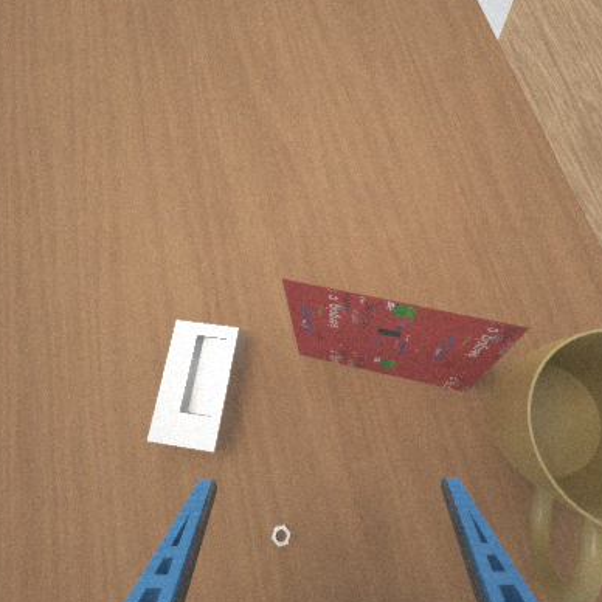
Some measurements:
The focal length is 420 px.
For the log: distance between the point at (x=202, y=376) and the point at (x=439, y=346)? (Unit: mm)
149
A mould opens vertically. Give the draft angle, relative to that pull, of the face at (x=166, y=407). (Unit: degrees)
90
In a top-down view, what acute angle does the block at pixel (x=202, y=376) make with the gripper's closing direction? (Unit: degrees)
82
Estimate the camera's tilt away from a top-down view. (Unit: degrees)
15
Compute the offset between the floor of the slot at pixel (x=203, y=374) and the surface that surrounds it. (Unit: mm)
13
